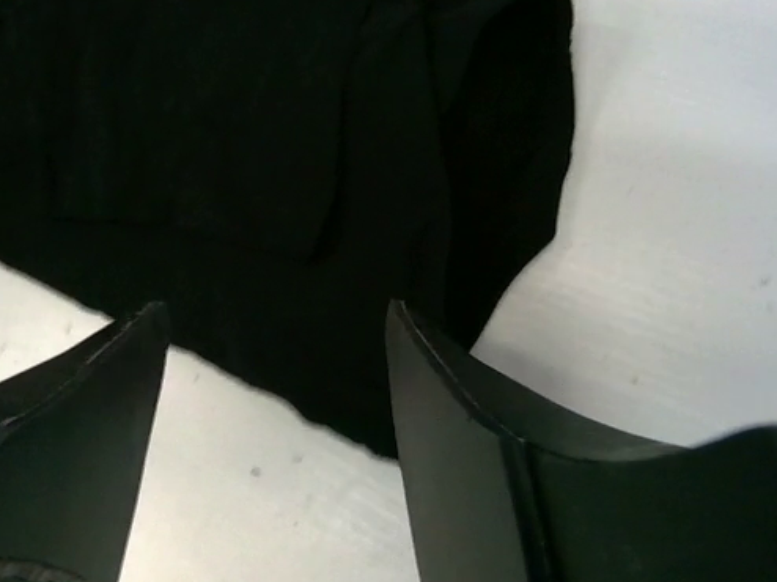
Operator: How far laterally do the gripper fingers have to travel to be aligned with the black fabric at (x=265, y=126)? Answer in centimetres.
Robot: 1.0 left
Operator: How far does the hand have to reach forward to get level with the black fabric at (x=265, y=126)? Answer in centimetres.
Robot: 12.2
